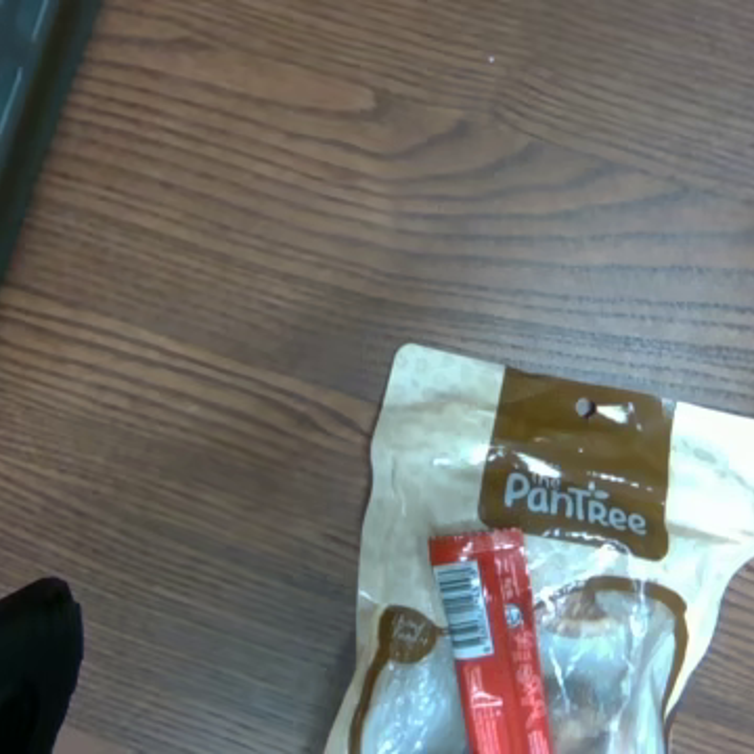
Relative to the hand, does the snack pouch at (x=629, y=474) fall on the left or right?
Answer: Right.
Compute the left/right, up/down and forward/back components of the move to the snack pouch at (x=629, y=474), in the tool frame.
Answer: Right by 7.6 cm, down by 7.4 cm, forward by 14.5 cm.
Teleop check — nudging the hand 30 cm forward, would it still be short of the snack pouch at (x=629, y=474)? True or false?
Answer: False.
